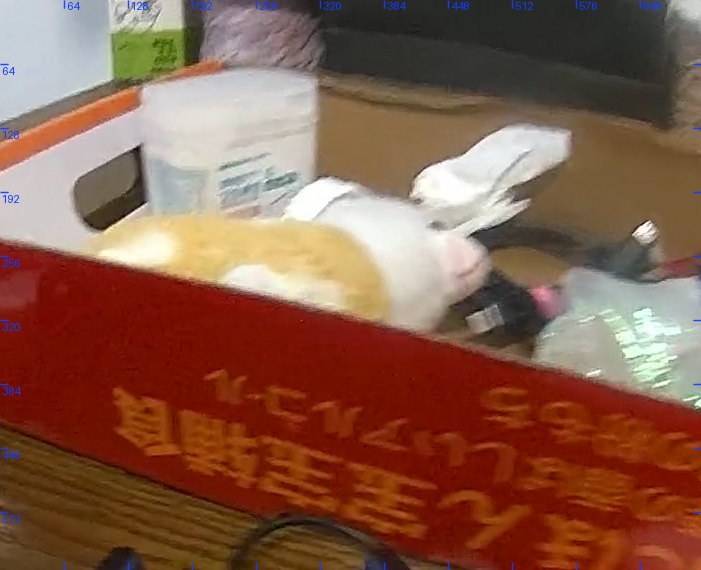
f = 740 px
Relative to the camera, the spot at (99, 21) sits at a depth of 75.8 centimetres.
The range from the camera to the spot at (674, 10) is 46.7 centimetres.
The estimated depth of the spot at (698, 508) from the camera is 13.8 centimetres.
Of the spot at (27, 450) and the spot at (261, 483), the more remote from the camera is the spot at (27, 450).
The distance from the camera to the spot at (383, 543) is 17.5 centimetres.
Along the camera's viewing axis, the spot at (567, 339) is 19.5 centimetres out.
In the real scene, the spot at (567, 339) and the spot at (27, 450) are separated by 16.1 centimetres, point to point.
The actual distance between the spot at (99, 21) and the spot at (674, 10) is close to 58.9 centimetres.
